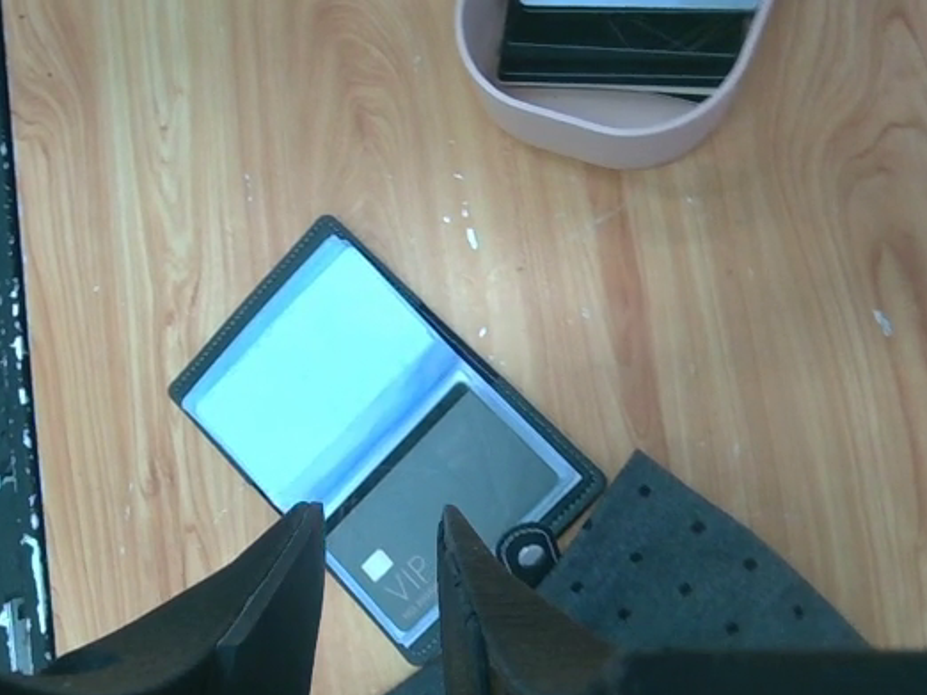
The left/right displacement of the grey dotted cloth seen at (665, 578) relative to the tool tip is 3.8 inches to the right.
To be in line with the pink tray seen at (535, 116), the fingertips should slide 2.0 inches to the right.
In the pointing direction, the distance still to close between the jaws and the pink tray is 6.6 inches.
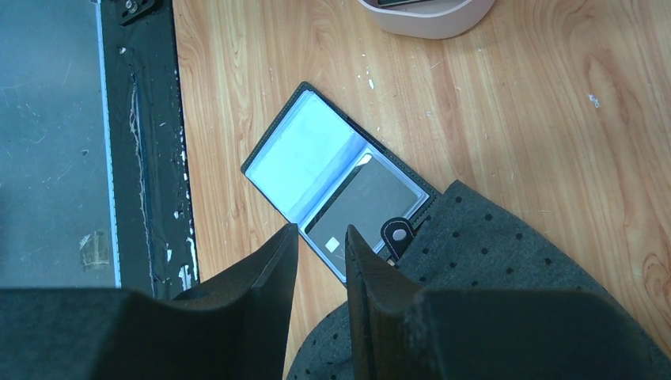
In the pointing direction, the distance still to close between the jaws and the card holder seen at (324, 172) is 4.4 inches.
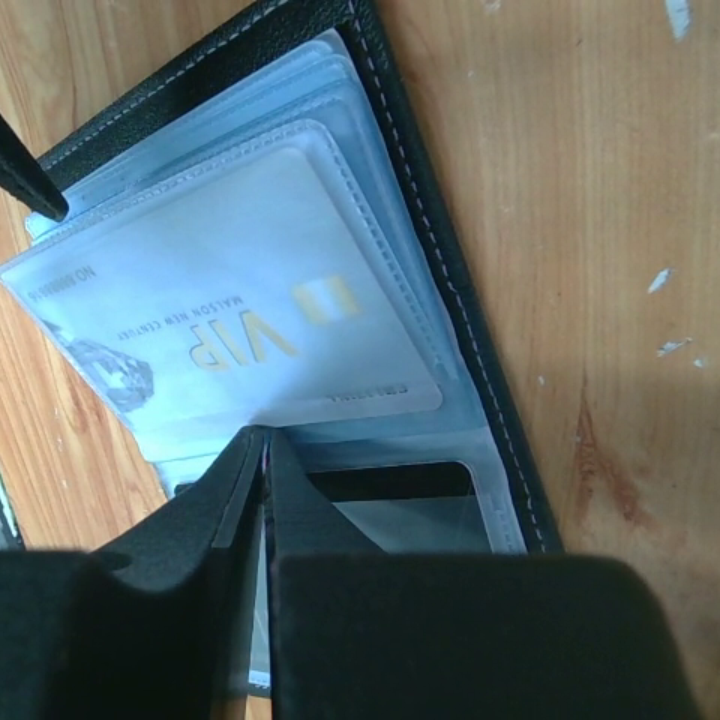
In the pointing direction, the distance still to close between the jaws and the white VIP card seen at (207, 300) is 0.4 inches.
